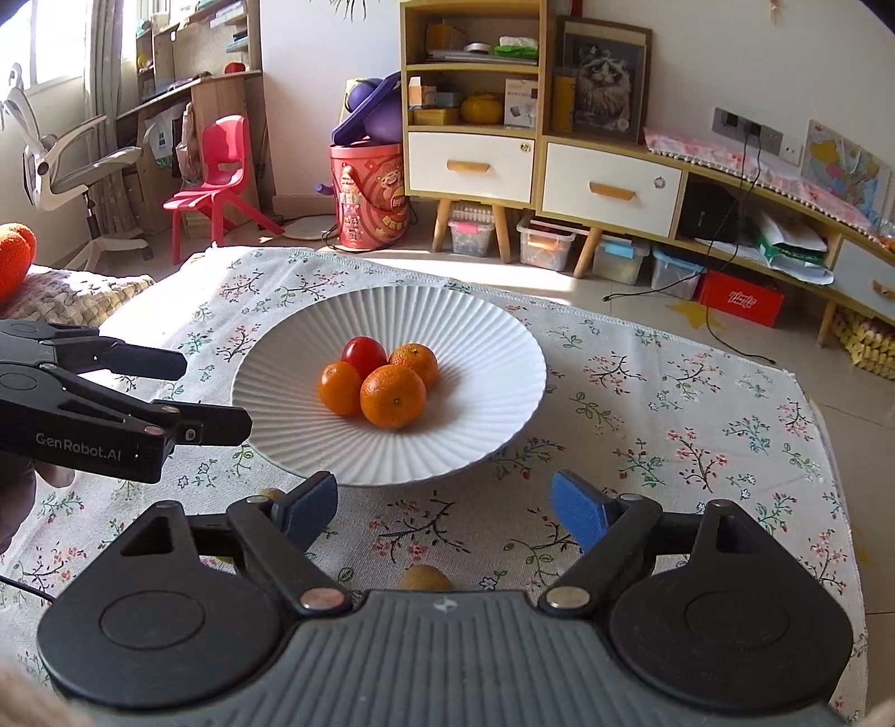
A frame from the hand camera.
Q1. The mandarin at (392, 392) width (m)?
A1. I'd estimate 0.041m.

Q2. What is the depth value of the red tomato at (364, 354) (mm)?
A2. 283mm or so.

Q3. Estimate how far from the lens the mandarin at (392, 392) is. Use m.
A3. I'd estimate 0.249m.

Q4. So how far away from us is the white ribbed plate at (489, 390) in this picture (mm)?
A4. Roughly 273mm from the viewpoint.

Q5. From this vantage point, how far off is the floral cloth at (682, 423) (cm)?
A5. Roughly 28.6cm from the viewpoint.

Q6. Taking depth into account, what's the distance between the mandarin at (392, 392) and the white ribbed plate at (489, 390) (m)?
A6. 0.065m or so.

